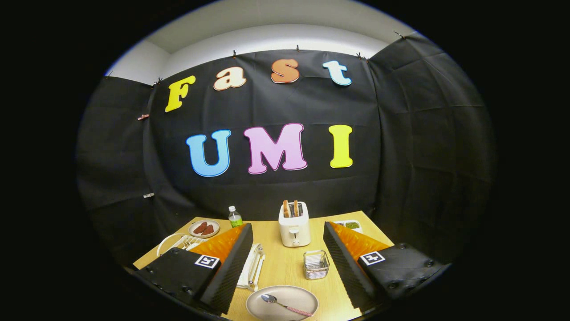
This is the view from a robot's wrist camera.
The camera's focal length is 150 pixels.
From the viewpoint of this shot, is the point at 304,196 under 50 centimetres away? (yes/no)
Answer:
No
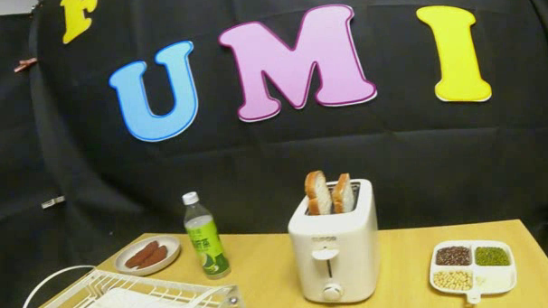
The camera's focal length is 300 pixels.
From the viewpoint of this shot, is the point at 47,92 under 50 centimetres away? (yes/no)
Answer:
No
